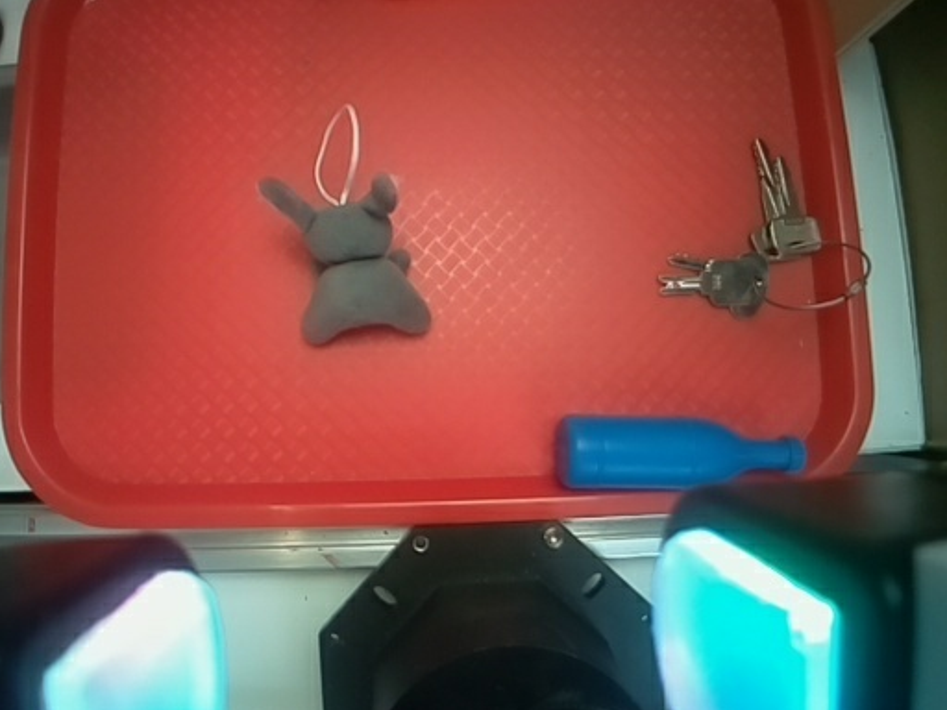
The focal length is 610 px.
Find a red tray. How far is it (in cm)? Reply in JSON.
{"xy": [67, 463], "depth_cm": 27.7}
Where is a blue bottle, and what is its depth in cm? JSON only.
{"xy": [676, 452], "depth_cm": 26.2}
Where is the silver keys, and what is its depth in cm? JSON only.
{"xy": [755, 250], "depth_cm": 29.8}
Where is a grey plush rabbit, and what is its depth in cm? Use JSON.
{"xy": [352, 259], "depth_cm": 26.5}
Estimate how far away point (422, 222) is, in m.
0.294
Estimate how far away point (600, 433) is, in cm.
26.4
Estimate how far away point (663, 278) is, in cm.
29.6
